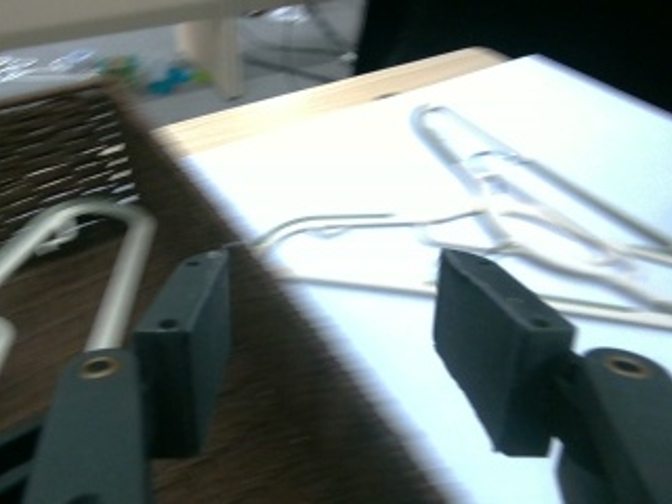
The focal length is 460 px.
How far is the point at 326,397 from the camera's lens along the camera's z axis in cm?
18.4

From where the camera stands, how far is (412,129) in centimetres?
51.1

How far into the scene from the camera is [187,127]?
511mm

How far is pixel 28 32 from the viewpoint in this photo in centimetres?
129.7

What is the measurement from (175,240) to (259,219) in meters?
0.091

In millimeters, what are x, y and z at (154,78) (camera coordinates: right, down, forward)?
(-758, -723, 1839)

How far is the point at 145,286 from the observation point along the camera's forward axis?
1.018 feet

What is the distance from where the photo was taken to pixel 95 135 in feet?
1.003

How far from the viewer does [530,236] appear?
40.4 centimetres

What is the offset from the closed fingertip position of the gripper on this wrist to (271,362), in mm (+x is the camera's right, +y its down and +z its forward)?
(-34, 50, 120)

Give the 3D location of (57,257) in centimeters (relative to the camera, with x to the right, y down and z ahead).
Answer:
(-20.5, 0.4, 31.9)

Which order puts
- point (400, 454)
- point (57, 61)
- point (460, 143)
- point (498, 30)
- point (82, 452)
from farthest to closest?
point (57, 61)
point (498, 30)
point (460, 143)
point (400, 454)
point (82, 452)

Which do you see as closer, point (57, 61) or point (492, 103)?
point (492, 103)

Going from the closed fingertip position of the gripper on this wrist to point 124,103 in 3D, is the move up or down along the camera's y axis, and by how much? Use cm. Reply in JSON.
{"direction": "up", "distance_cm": 10.2}

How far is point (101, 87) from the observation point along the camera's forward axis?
289mm

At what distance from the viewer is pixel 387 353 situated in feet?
0.996

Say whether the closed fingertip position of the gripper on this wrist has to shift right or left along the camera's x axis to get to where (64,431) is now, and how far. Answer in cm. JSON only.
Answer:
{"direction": "left", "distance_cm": 3.4}

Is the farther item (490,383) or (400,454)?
(400,454)

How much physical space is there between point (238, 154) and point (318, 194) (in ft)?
0.320

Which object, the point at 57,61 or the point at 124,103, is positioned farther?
the point at 57,61

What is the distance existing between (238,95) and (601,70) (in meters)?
1.278

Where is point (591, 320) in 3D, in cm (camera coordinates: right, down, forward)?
(18.4, 5.0, 34.5)

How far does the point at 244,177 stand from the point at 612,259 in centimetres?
32.2

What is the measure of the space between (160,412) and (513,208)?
0.405 m

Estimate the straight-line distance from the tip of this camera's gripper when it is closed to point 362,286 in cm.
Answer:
22.9

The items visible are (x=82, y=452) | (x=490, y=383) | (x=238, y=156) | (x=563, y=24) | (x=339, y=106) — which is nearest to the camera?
(x=82, y=452)

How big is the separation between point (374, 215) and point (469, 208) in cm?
8.8
